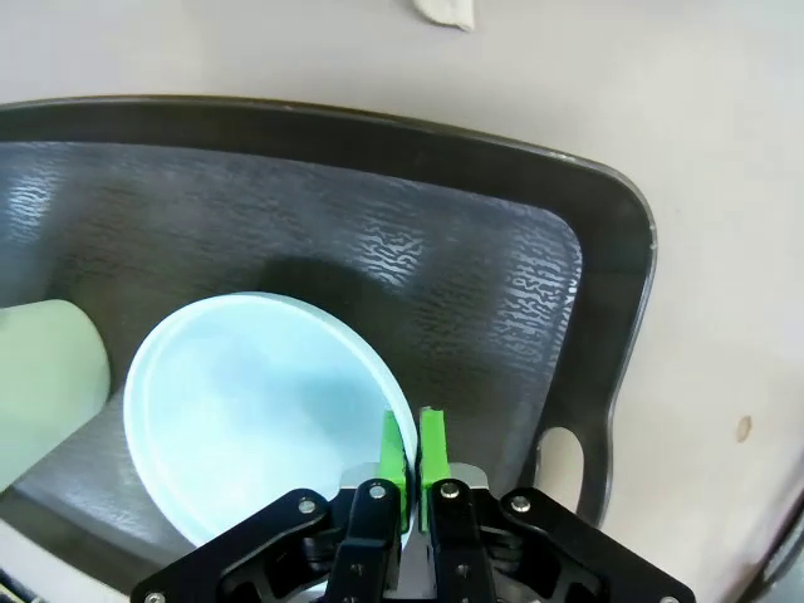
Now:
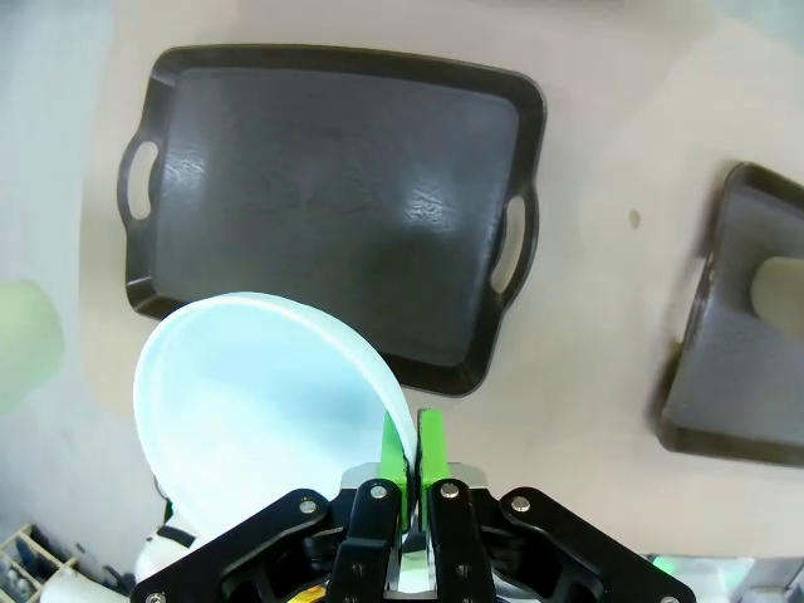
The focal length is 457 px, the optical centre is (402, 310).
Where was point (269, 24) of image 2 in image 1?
[79, 52]
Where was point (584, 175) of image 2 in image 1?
[686, 366]
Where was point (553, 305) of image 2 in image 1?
hidden
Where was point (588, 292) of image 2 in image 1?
[651, 539]
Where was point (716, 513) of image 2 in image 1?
out of view
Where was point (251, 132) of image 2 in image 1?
[59, 268]
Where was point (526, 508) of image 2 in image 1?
on the gripper
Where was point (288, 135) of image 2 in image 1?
[111, 279]
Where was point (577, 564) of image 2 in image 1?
on the gripper
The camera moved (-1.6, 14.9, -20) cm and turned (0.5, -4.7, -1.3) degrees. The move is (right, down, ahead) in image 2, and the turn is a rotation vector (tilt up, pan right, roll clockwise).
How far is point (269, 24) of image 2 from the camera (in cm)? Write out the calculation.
Match in image 1: (79, 52)
Lens distortion: too large to triangulate
Depth: about 37.8 cm
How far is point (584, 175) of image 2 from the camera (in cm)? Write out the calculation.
Match in image 1: (686, 366)
Lens distortion: too large to triangulate
Depth: about 36.9 cm
